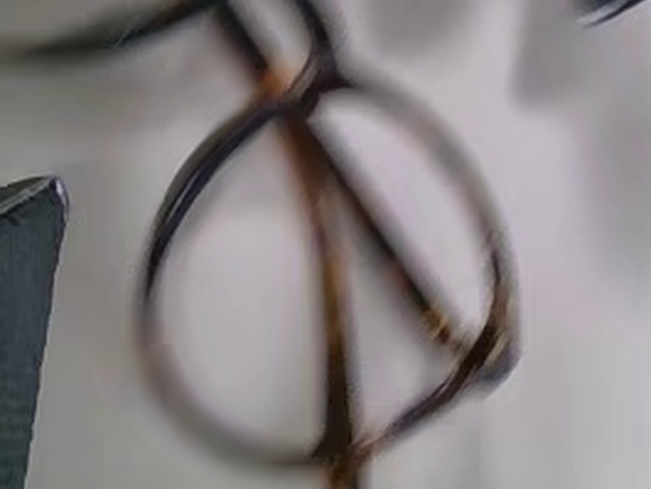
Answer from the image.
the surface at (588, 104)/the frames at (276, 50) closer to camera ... The frames at (276, 50)
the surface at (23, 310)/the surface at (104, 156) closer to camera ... The surface at (23, 310)
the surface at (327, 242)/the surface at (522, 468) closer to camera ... The surface at (327, 242)
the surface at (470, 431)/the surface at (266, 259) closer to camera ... The surface at (266, 259)
